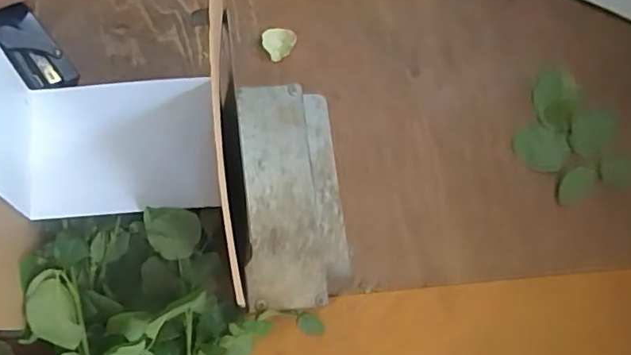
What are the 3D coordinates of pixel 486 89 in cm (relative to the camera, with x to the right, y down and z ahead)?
(17.1, -8.9, 61.6)

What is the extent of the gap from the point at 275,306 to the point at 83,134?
0.755 ft

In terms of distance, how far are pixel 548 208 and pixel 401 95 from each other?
18.5 centimetres

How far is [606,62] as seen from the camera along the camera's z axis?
0.639 m

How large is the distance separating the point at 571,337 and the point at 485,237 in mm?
121

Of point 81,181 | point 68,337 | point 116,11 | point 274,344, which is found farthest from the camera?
point 116,11

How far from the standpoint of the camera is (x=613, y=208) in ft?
1.992

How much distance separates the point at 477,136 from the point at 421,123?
2.27 inches

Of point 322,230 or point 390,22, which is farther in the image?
point 390,22

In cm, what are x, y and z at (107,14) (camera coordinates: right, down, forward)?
(-21.9, -17.0, 58.7)

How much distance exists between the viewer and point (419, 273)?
1.866 ft

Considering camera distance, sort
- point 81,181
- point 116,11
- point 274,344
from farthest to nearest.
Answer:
point 116,11 > point 274,344 > point 81,181

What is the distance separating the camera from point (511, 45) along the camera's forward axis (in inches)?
24.71

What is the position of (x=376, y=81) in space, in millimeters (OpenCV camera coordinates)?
(61, -100, 616)

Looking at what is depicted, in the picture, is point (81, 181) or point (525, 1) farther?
point (525, 1)

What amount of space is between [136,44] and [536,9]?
0.423 m

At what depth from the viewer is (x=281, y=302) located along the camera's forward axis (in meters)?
0.520

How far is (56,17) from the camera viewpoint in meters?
0.576

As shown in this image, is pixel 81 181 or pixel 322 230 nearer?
pixel 81 181

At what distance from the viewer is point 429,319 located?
22.10 inches

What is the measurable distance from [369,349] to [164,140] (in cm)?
27.4

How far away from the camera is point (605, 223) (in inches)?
23.76

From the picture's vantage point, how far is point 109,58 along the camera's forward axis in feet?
1.901
